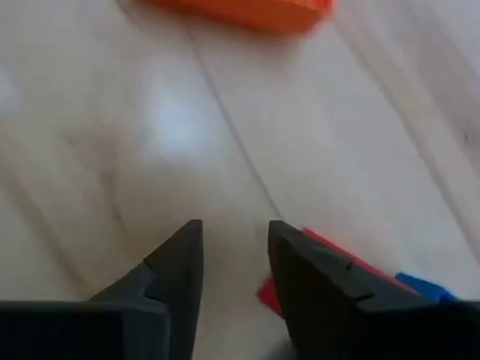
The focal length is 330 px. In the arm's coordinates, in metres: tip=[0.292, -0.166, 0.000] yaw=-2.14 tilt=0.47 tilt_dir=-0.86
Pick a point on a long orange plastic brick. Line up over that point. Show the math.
Long orange plastic brick: pixel (277, 13)
Spot straight below the gripper: (235, 234)
Error right in the picture ≈ 0.009 m
Error up in the picture ≈ 0.071 m
Picture right, in the arm's axes = (cos(yaw), sin(yaw)) = (cos(-2.14), sin(-2.14)) = (-0.539, -0.842)
Picture up, in the arm's axes = (-sin(yaw), cos(yaw)) = (0.842, -0.539)
Move = error right · picture right + error up · picture up = 0.009 · (-0.539, -0.842) + 0.071 · (0.842, -0.539) = (0.055, -0.046) m
New position = tip + move = (0.292, -0.166) + (0.055, -0.046) = (0.347, -0.212) m
Length of the move = √(0.055² + (-0.046)²) = 0.072 m
Lined up to begin with (within 0.02 m)? 0.072 ≥ 0.02, so no
